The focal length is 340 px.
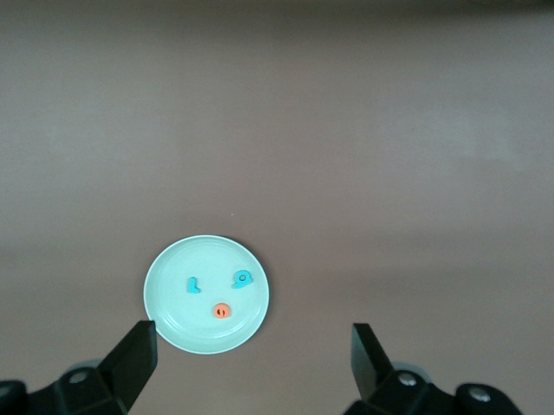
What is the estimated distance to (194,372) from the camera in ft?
1.882

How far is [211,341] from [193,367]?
6.6cm

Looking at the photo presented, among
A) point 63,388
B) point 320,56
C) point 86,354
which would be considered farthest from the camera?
point 86,354

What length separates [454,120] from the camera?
544 mm

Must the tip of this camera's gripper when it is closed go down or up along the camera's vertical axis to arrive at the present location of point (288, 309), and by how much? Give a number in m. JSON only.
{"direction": "down", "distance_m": 0.112}

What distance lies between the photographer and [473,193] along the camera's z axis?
55.8 cm

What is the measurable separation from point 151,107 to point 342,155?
31.2 cm

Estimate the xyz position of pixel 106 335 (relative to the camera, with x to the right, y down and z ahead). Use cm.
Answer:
(-29.1, 21.3, 56.1)

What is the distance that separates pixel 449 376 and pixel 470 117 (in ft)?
1.483

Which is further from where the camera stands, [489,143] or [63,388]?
[489,143]

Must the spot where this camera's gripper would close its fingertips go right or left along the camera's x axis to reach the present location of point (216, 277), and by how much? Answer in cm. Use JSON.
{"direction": "left", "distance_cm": 9.2}

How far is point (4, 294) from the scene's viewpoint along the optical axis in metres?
0.546

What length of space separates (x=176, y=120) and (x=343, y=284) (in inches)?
15.07

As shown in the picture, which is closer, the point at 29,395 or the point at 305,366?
the point at 29,395

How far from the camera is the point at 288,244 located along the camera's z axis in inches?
21.86

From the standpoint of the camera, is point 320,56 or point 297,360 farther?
point 297,360

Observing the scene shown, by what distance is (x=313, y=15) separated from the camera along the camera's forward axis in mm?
517

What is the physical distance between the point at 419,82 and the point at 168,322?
566mm

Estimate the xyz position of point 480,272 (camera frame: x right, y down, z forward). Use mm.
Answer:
(348, 111, 574)

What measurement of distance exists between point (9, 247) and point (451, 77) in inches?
30.18

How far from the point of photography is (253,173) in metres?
0.540

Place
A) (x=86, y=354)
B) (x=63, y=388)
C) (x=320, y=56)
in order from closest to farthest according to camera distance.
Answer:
(x=63, y=388), (x=320, y=56), (x=86, y=354)

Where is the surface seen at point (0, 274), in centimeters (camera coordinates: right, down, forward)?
(-45.5, 10.7, 54.2)

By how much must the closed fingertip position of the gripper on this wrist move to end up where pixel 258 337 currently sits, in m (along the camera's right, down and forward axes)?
(-0.025, 0.161, 0.407)

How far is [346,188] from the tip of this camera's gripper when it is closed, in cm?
41.4

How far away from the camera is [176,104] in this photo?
0.523 metres

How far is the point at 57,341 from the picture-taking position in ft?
1.831
